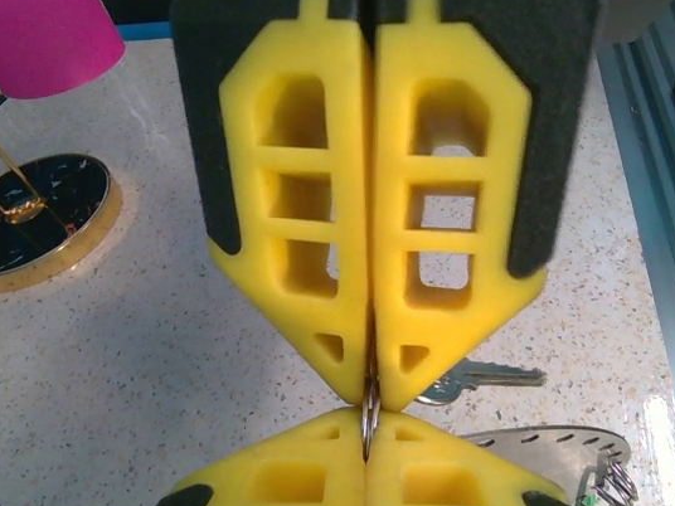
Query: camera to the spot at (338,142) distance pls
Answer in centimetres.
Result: The depth is 6.8 centimetres.
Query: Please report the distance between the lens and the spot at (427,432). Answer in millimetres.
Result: About 79 millimetres from the camera.
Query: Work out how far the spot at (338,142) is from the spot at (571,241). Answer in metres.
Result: My estimate is 0.321 metres.
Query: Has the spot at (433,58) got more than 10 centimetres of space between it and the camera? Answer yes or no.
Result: No
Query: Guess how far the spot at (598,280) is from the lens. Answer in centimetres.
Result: Close to 31.8 centimetres.
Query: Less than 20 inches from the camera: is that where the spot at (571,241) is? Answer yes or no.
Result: Yes
